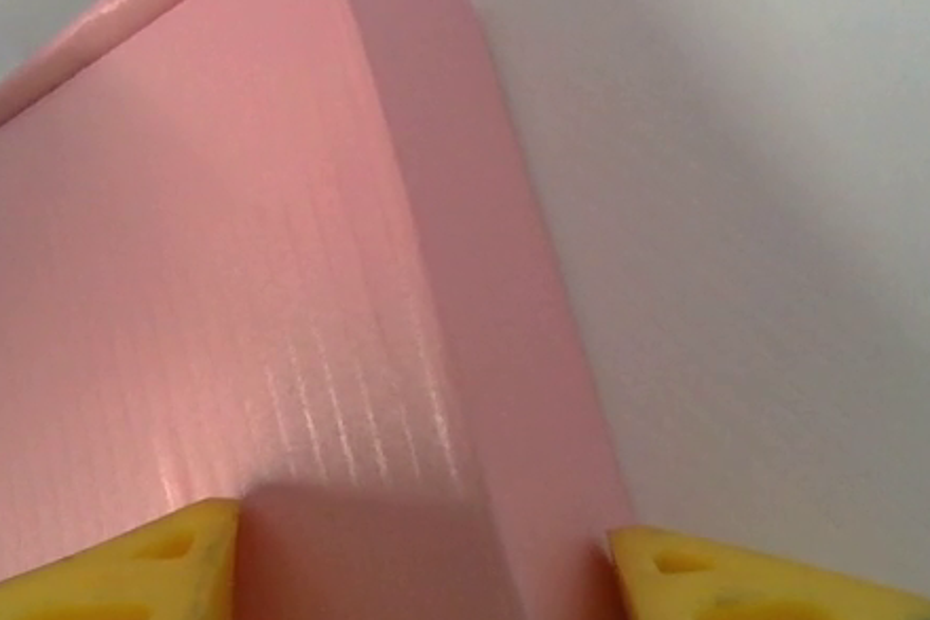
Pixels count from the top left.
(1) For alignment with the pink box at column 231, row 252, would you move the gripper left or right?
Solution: left
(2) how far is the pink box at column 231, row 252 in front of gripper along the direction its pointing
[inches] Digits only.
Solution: 0.4
